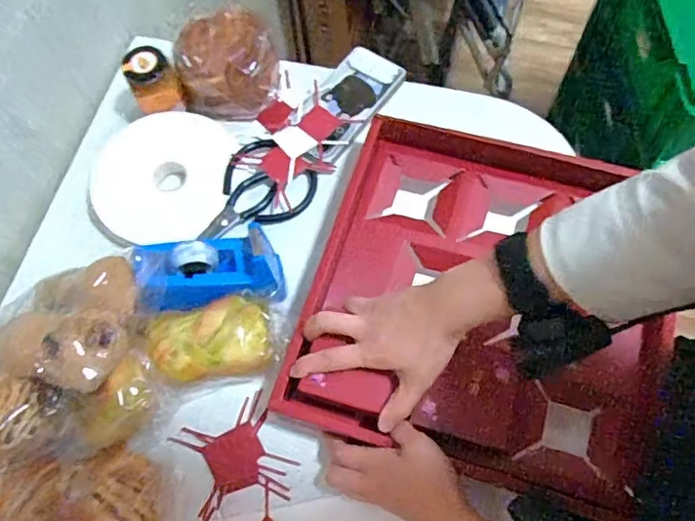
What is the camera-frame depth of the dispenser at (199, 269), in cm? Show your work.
Opposite edges: (136, 287), (280, 261)
True size across the view ≈ 14.3 cm
Size in pixels = √((280 − 136)² + (287 − 261)²) = 146 px
Focal length ≈ 560 px
Distance = focal length × true size ÷ size in pixels = 560 × 14.3 ÷ 146 = 54.8 cm
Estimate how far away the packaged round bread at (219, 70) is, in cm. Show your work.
Opposite edges: (228, 7), (227, 120)
True size across the view ≈ 13.4 cm
Size in pixels = √((228 − 227)² + (120 − 7)²) = 113 px
Distance = focal length × true size ÷ size in pixels = 560 × 13.4 ÷ 113 = 66.4 cm
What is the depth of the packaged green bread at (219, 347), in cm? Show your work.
Opposite edges: (144, 352), (276, 332)
True size across the view ≈ 13.2 cm
Size in pixels = √((276 − 144)² + (352 − 332)²) = 134 px
Distance = focal length × true size ÷ size in pixels = 560 × 13.2 ÷ 134 = 55.2 cm
